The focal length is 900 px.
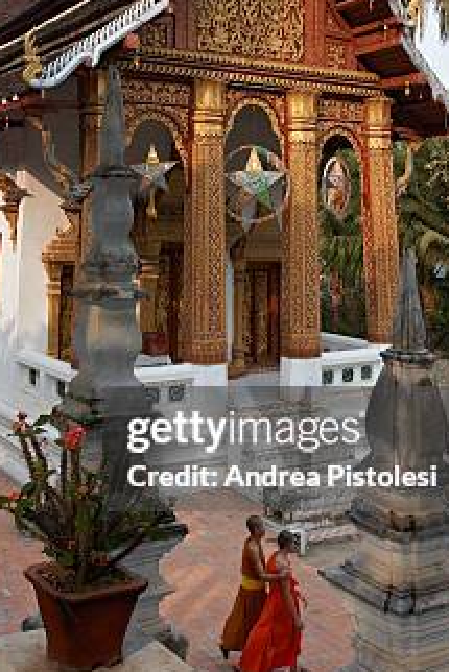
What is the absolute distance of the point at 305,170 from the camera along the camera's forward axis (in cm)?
1134

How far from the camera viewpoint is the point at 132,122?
1021 centimetres

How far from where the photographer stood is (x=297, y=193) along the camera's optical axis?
11326 mm

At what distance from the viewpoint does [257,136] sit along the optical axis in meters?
13.6

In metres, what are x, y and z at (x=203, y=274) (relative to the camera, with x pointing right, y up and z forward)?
(-0.25, 0.74, 10.65)

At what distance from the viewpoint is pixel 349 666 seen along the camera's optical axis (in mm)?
4650

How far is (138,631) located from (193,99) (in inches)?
308

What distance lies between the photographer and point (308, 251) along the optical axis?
11.5 m

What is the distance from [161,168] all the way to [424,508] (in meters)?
6.86

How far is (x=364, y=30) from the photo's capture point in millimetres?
11678

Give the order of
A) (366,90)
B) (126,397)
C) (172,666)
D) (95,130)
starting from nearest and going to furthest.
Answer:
(172,666), (126,397), (95,130), (366,90)

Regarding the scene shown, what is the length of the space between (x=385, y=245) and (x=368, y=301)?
0.83m

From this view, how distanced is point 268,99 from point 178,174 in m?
2.41

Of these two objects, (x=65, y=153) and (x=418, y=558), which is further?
(x=65, y=153)

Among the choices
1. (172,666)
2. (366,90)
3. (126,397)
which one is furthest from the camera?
(366,90)

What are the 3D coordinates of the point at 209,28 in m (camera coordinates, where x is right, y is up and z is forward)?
(-0.18, 3.77, 10.66)

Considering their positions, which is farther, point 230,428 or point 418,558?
point 230,428

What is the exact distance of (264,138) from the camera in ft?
44.7

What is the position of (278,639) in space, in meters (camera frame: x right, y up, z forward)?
(0.37, -2.06, 6.42)

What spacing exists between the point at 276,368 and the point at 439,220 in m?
9.70

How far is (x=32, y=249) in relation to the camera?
1148cm

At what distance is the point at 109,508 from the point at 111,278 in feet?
3.23

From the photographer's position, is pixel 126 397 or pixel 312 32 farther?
pixel 312 32
